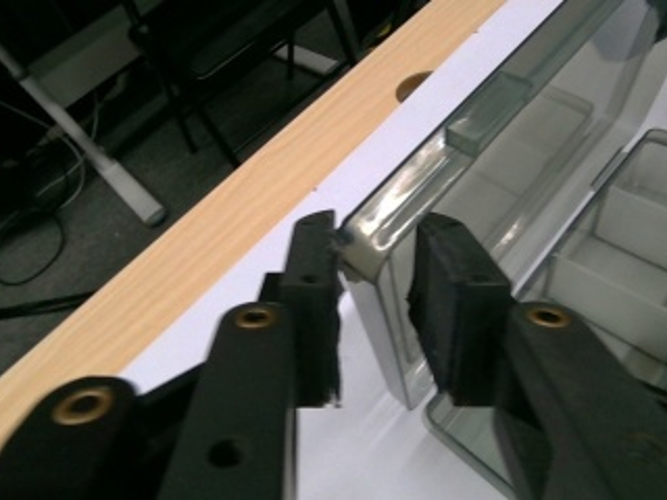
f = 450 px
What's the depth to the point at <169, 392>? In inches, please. approximately 2.8in
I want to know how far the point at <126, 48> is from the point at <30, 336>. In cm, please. approximately 90.5cm
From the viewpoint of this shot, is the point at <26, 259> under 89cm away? no
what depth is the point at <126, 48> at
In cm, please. approximately 142.7cm
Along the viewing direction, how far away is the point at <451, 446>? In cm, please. approximately 18.3cm
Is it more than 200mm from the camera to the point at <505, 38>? yes
